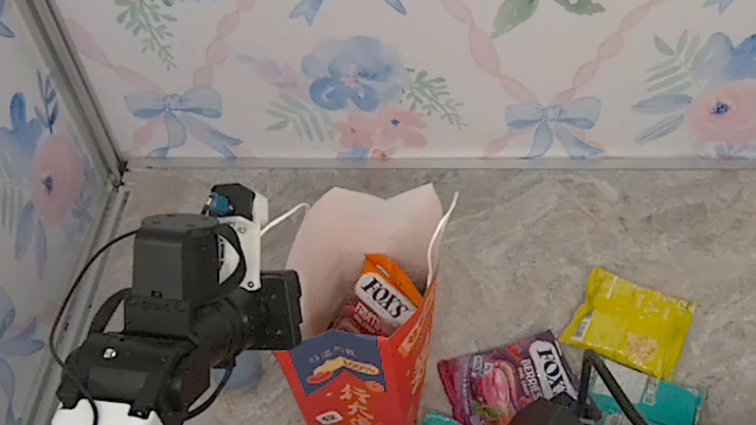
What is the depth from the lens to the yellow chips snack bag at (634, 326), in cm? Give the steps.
True size ≈ 13.9 cm
Edge pixels: (583, 307), (686, 346)
Size in the image = √((686 − 583)² + (346 − 307)²) = 110 px
Focal length ≈ 790 px
Distance from the camera = focal length × true size ÷ size in the image = 790 × 13.9 ÷ 110 = 99.8 cm
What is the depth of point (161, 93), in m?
1.163
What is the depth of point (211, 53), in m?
1.116
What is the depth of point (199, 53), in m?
1.116
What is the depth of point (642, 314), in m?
1.022
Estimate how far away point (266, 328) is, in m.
0.687
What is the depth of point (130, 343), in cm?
54.4
